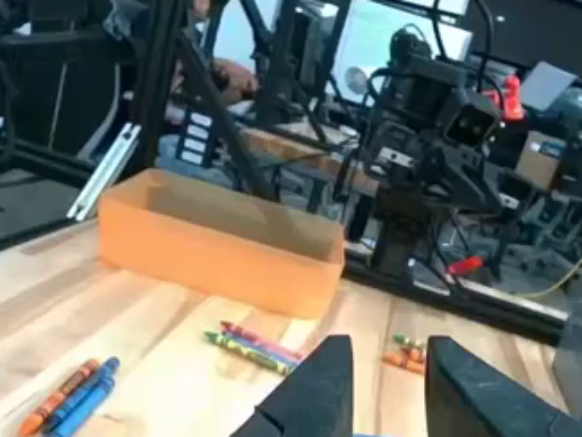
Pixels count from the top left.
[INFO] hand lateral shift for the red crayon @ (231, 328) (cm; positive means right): -11.9
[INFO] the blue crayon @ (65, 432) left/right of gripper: left
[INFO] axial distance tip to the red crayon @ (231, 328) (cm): 37.9
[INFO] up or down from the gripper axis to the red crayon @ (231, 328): down
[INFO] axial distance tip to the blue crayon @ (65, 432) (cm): 18.7
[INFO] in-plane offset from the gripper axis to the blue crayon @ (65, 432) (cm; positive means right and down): (-17.7, 14.9)
